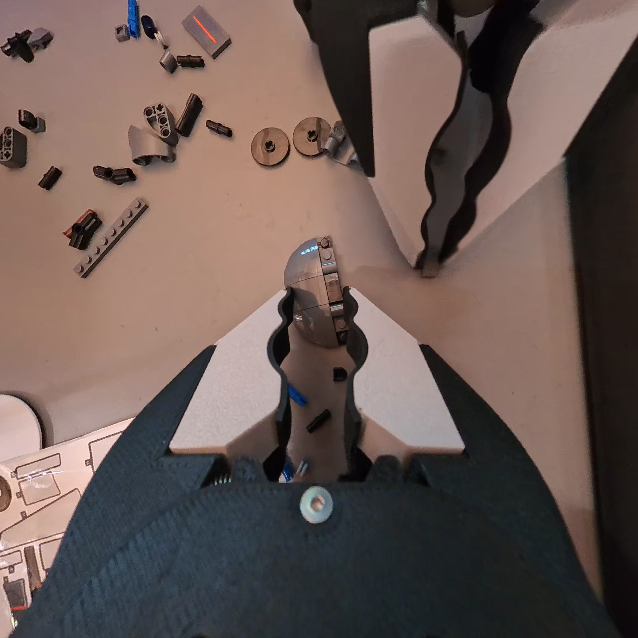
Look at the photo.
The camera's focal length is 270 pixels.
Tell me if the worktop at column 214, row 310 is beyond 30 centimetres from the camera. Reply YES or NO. NO.
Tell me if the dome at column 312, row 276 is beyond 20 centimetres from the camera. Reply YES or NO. NO.
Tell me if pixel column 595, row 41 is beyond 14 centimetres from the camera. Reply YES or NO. NO.
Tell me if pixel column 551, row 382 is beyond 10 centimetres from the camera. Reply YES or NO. YES.
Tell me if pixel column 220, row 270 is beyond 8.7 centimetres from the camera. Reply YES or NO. YES.
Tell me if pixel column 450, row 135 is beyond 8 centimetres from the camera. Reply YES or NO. YES.
